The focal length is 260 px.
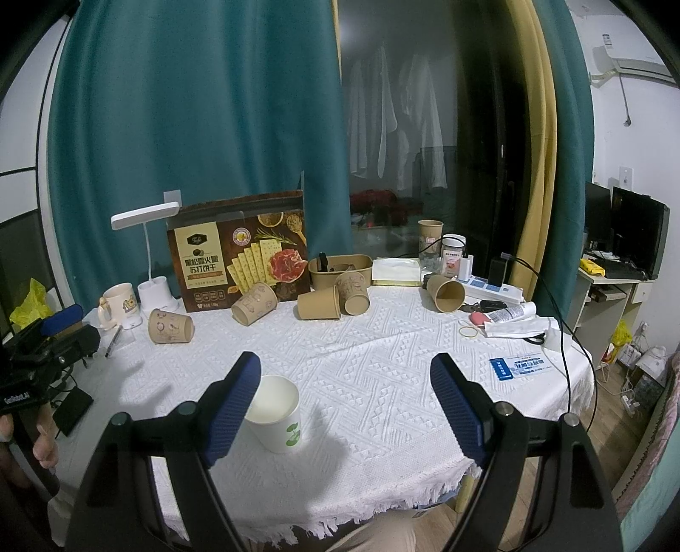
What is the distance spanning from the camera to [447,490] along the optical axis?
26.8 centimetres

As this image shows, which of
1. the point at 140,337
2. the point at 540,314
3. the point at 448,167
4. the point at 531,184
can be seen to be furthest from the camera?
the point at 448,167

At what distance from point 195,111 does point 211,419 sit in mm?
726

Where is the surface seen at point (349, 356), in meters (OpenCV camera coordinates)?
(0.008, 0.127, 0.444)

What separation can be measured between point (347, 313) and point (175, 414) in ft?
1.696

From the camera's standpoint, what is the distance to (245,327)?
1.760ft

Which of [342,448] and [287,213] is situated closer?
[342,448]

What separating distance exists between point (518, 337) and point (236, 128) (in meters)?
0.825

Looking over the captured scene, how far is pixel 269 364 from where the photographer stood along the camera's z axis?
428 mm

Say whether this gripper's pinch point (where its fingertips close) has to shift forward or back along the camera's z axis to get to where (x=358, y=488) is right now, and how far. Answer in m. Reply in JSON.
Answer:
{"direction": "forward", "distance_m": 0.097}

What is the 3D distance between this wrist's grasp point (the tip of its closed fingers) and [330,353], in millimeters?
337

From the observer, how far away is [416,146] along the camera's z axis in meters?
1.296

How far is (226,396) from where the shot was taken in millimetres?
78

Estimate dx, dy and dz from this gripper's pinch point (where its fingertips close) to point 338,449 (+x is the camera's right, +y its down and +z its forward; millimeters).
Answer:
(-9, 169, 148)

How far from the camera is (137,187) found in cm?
50.7

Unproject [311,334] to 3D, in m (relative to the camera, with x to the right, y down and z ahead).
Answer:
(-0.066, 0.100, 0.510)

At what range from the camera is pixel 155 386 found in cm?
34.8

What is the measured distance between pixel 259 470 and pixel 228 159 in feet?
2.212

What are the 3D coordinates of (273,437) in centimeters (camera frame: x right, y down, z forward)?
(-7.9, 17.1, 24.6)

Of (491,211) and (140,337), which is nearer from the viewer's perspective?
(140,337)

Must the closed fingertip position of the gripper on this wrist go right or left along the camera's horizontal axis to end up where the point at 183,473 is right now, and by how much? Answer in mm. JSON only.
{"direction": "left", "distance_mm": 42}

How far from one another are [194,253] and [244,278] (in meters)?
0.138

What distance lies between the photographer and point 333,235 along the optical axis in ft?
2.339

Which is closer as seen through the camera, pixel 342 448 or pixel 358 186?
pixel 342 448

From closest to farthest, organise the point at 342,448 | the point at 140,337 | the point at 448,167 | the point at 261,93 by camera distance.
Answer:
1. the point at 342,448
2. the point at 140,337
3. the point at 261,93
4. the point at 448,167

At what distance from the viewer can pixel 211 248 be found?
1.789 ft

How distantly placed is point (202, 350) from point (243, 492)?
1.043 ft
